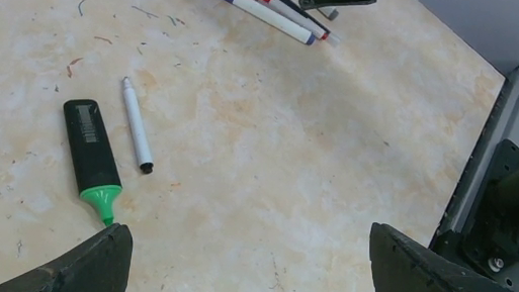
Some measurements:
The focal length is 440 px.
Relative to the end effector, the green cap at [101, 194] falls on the left.
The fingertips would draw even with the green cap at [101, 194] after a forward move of 3.6 inches.
